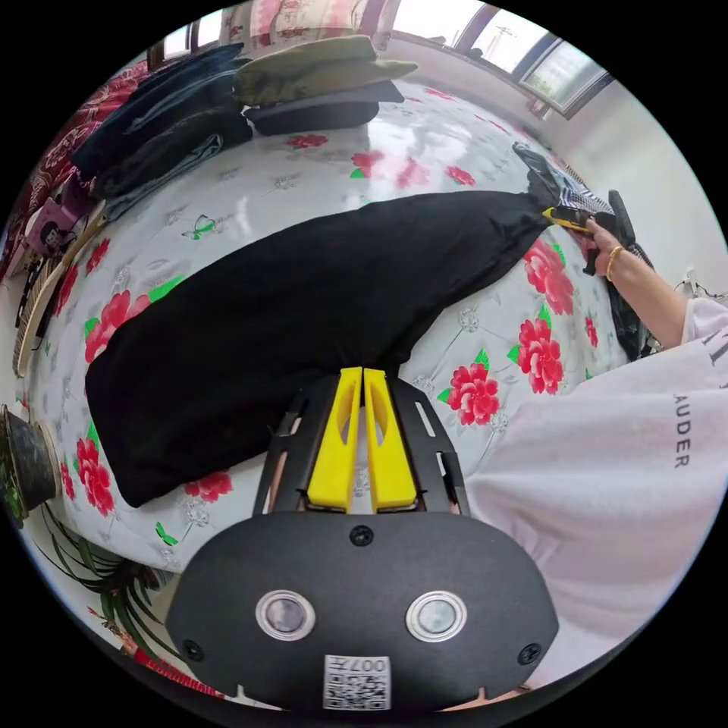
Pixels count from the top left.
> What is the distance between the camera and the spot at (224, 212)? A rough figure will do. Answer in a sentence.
Its depth is about 24 centimeters.
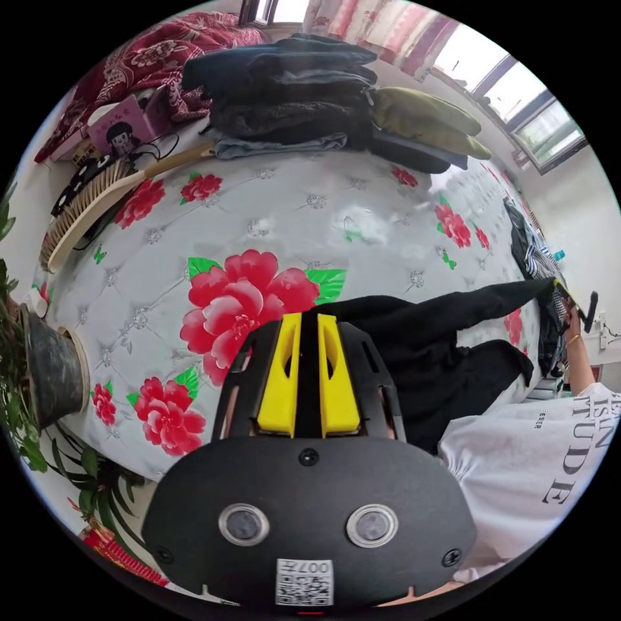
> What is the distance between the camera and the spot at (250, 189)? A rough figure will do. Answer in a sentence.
Its depth is about 30 centimeters.
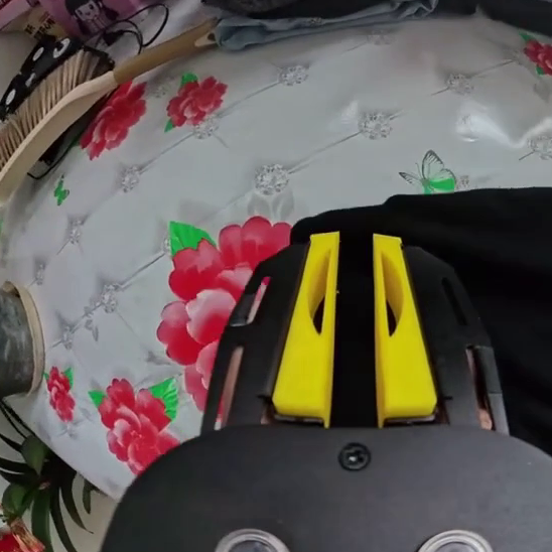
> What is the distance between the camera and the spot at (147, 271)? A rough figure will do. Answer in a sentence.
Its depth is about 34 centimeters.
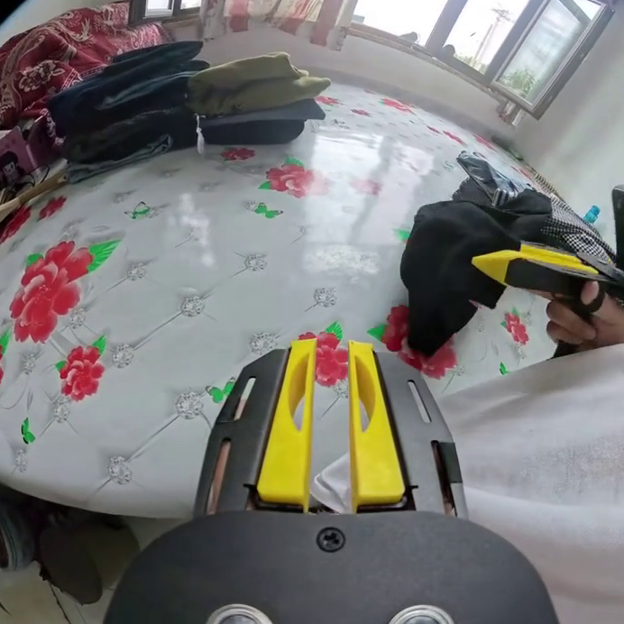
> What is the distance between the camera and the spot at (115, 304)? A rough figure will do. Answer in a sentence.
Its depth is about 34 centimeters.
